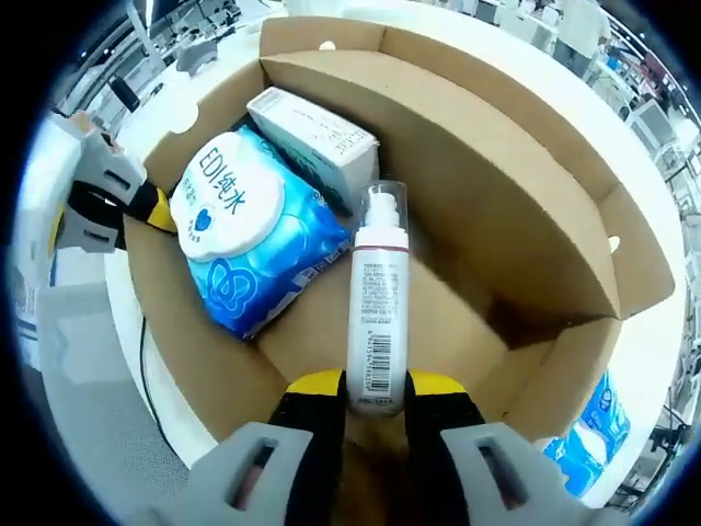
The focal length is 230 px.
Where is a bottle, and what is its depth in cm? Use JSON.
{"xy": [376, 285], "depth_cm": 10.3}
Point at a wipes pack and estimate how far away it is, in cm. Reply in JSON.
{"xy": [252, 241], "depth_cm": 10.3}
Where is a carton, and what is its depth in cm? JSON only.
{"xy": [312, 137], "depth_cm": 10.9}
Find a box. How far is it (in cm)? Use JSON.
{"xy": [526, 197], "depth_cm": 7.0}
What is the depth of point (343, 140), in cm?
10.6
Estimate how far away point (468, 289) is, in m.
0.15
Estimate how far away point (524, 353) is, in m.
0.12
